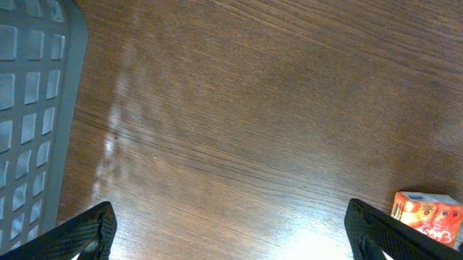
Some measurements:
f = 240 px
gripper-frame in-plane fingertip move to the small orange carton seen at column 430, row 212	Right by 7.7 inches, then down by 4.0 inches.
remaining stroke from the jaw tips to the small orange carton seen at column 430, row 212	3.9 inches.
